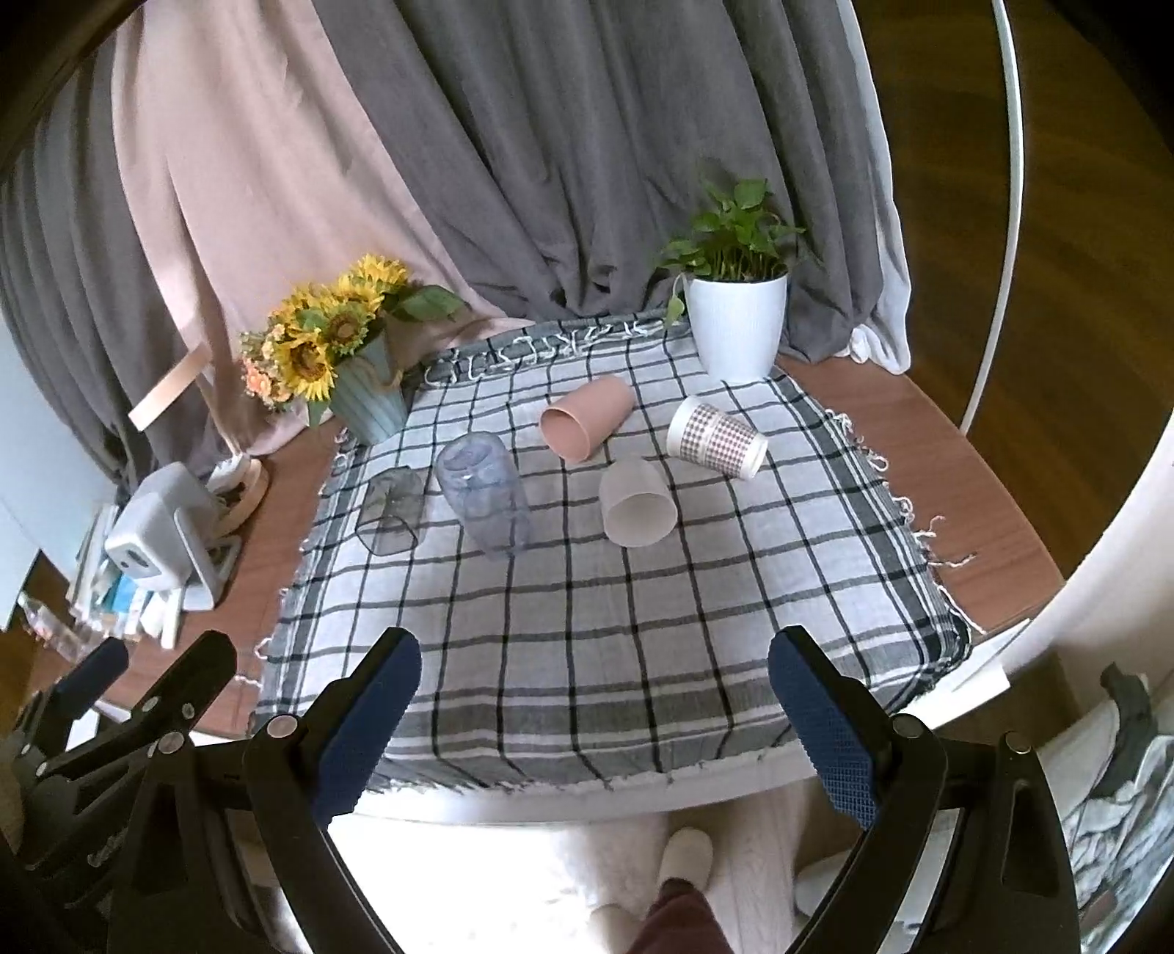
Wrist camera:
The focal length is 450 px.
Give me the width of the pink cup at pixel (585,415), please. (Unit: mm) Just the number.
66
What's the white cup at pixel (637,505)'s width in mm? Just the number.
63
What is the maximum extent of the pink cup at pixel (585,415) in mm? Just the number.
119
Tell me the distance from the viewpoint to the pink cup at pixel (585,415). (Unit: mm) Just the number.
489
